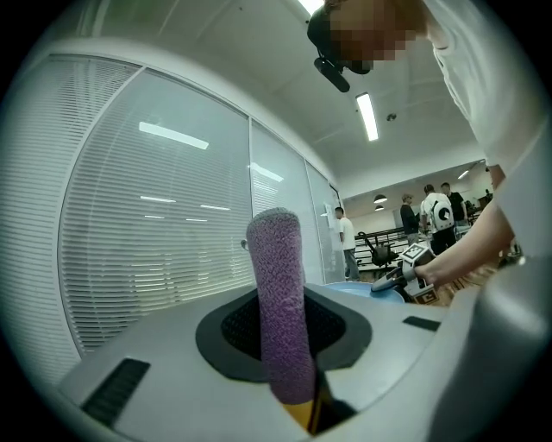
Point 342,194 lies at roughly 351.5 centimeters from the camera.
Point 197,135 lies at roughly 70.7 centimeters from the camera.
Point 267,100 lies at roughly 156.6 centimeters from the camera.
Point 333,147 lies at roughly 321.4 centimeters from the camera.
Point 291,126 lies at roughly 197.1 centimeters from the camera.
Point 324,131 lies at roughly 271.4 centimeters from the camera.
